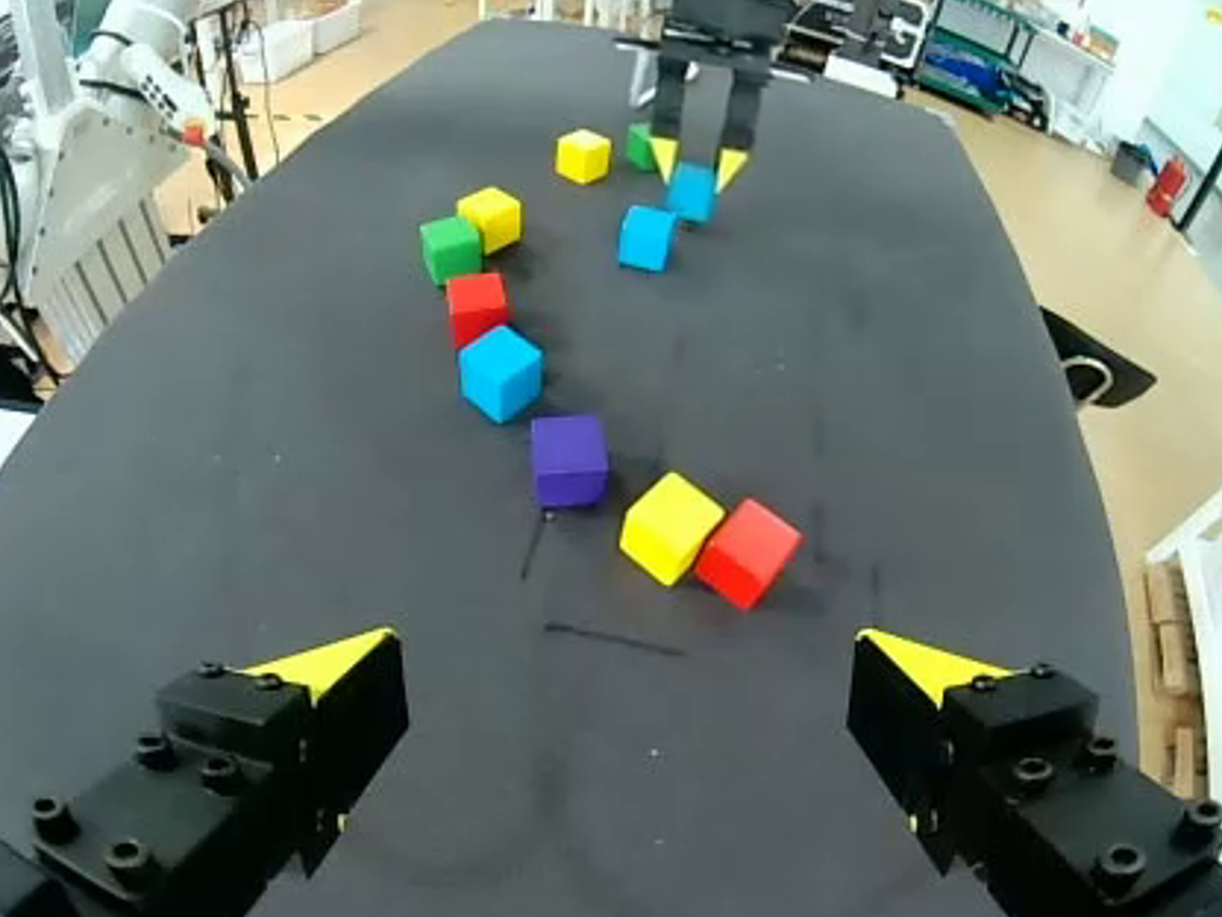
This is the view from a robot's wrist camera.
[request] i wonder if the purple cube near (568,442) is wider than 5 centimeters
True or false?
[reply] false
